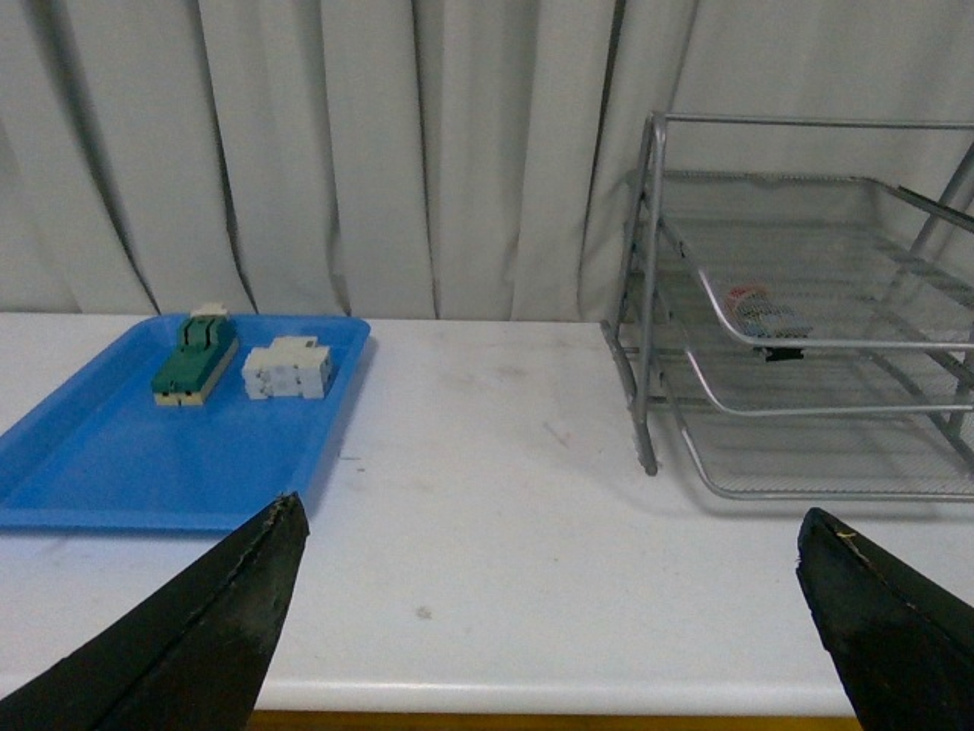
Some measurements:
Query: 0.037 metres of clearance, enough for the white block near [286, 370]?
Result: No
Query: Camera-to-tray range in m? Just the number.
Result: 0.522
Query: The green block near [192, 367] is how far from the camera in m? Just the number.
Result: 0.585
